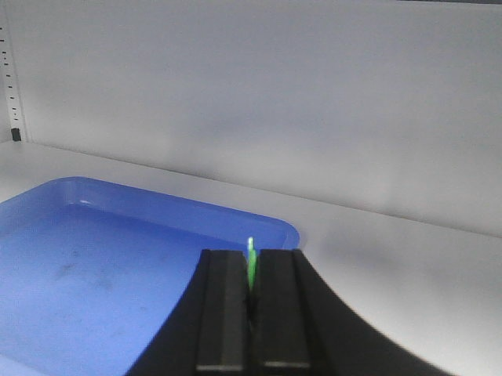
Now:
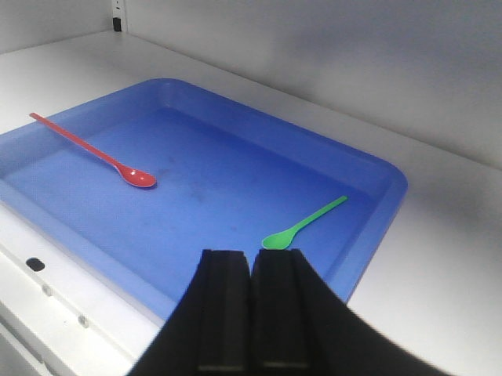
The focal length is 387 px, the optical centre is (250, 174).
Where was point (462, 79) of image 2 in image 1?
[330, 142]
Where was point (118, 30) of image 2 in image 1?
[18, 139]
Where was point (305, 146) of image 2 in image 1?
[208, 218]
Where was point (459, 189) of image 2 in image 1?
[347, 234]
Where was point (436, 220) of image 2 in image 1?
[331, 264]
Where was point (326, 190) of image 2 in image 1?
hidden
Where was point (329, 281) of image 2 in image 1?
hidden
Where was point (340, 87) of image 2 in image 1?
[236, 162]
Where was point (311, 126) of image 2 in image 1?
[215, 200]
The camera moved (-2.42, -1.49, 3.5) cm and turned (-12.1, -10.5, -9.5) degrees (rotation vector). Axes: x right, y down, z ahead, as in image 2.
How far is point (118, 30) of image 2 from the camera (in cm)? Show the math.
Match in image 1: (18, 139)
Lens distortion: small
With the camera's turn undone = (18, 139) rotated by (12.1, 10.5, 9.5) degrees = (112, 29)
Disparity in x = 112 - 118 = -6 px, too small to triangulate
Estimated depth ≈ 70.2 cm
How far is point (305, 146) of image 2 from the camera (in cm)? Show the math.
Match in image 1: (208, 218)
Lens distortion: small
With the camera's turn undone = (208, 218) rotated by (12.1, 10.5, 9.5) degrees = (279, 134)
Disparity in x = 279 - 305 = -26 px
Pixels from centre = 279 - 250 = 29 px
Depth = (focal length · move right - pixels from centre · move ahead) / disparity = (387 · (-2.42) - 29 · 3.5) / (-26) = (-936.54 - 101.5) / (-26) = -1038.04 / (-26) = 39.9 cm
